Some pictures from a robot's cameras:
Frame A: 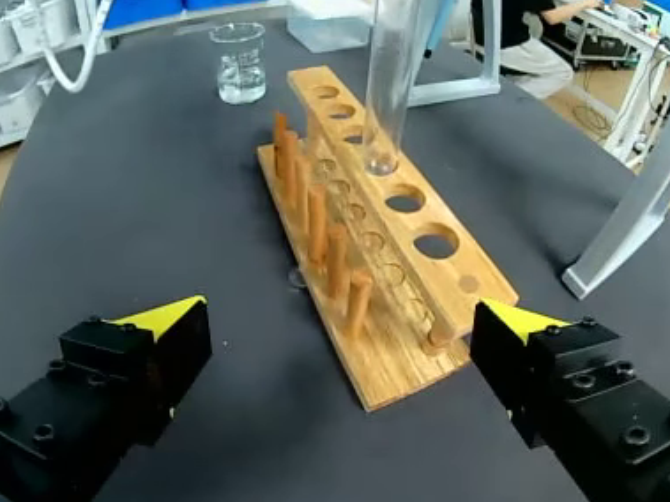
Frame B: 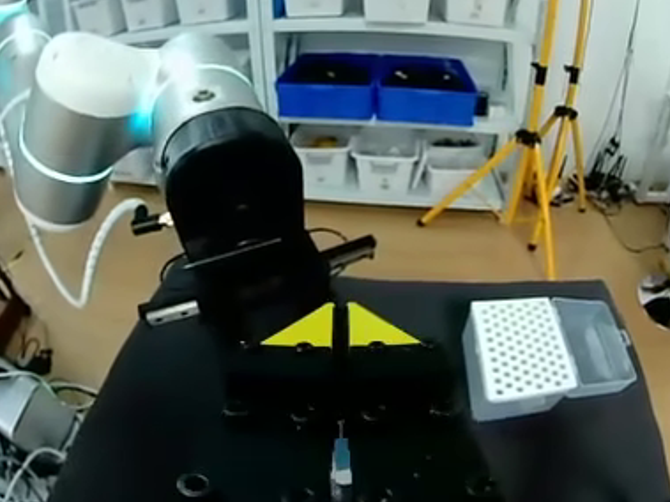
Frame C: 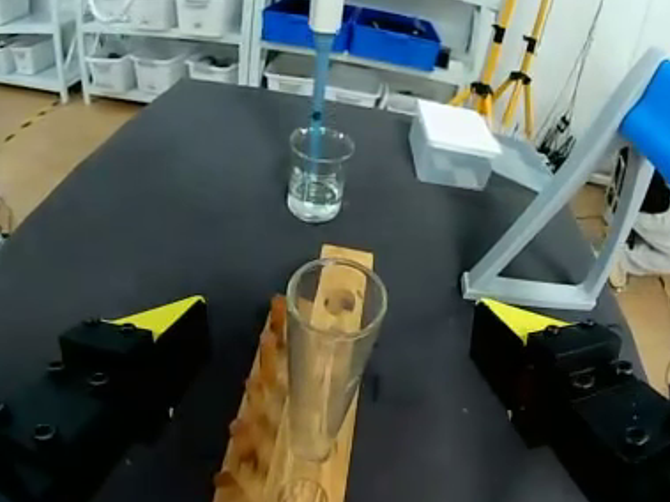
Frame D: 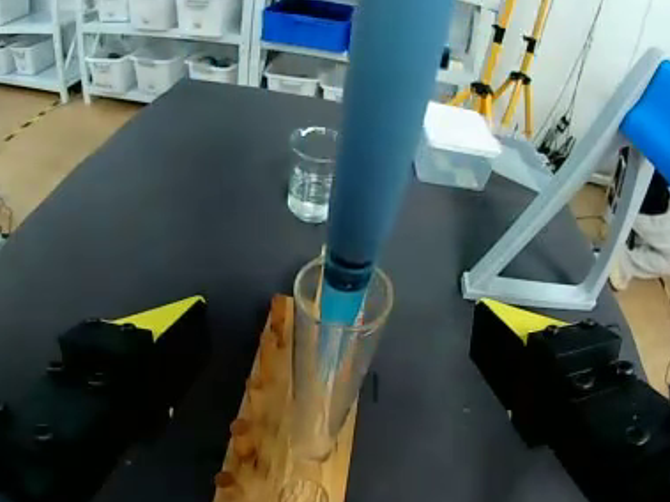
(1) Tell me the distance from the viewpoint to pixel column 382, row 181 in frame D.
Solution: About 6.0 centimeters.
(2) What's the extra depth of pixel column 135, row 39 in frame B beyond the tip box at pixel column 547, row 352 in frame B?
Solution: Around 106.3 centimeters, I think.
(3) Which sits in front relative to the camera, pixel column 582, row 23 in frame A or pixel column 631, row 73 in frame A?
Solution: Pixel column 582, row 23 in frame A is in front.
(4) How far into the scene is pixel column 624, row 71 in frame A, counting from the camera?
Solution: Estimated at 255.7 centimeters.
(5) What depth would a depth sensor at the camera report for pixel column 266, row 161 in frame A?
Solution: Its depth is about 31.6 centimeters.
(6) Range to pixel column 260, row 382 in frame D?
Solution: The camera is 24.2 centimeters from pixel column 260, row 382 in frame D.
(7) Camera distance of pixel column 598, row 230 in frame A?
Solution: The camera is 28.3 centimeters from pixel column 598, row 230 in frame A.
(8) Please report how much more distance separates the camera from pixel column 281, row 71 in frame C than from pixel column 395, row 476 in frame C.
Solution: It's 158.6 centimeters deeper.
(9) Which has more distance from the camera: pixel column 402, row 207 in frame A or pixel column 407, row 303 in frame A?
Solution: That would be pixel column 402, row 207 in frame A.
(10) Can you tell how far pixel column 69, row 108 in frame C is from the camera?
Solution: Maybe 186.8 centimeters.
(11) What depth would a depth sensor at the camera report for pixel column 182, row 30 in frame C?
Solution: Depth: 149.8 centimeters.
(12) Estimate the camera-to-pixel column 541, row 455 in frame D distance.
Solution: Roughly 23.5 centimeters.
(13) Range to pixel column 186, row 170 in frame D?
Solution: 42.6 centimeters, roughly.
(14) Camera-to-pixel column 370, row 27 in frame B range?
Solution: 124.9 centimeters from the camera.
